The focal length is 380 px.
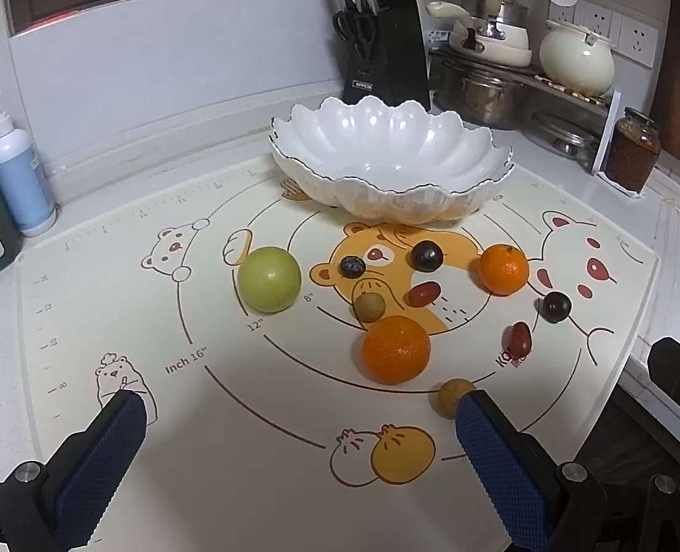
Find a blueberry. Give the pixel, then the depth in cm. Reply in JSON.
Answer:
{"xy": [353, 266], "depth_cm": 31.7}

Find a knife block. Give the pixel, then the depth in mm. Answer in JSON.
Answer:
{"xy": [385, 50], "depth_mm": 517}

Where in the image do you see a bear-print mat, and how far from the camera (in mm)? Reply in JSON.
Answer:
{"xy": [244, 513], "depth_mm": 176}

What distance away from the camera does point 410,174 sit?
0.468 m

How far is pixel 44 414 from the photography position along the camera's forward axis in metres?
0.198

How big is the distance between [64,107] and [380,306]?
0.455m

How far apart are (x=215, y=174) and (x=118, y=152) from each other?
0.482ft

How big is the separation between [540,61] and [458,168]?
391 millimetres

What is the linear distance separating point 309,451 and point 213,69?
51.6cm

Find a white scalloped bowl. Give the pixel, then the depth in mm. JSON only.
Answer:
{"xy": [391, 157], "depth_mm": 496}

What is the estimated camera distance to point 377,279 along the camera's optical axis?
325mm

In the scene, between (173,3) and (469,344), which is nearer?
(469,344)

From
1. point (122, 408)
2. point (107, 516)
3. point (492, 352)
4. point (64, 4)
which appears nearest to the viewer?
point (122, 408)

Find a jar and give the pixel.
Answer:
(634, 148)

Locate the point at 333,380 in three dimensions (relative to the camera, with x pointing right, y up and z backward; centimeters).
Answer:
(-0.4, -7.0, -24.8)

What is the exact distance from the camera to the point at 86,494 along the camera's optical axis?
60 millimetres

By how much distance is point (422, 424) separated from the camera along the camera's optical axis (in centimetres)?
22.6

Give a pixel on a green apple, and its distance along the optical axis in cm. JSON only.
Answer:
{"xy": [269, 278], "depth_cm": 26.4}

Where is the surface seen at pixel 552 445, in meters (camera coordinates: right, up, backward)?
(0.150, -0.114, -0.212)

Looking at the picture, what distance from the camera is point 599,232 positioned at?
42.2cm

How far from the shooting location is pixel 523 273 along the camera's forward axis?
302 mm

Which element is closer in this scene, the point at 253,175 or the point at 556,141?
the point at 253,175

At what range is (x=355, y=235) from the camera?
14.61 inches
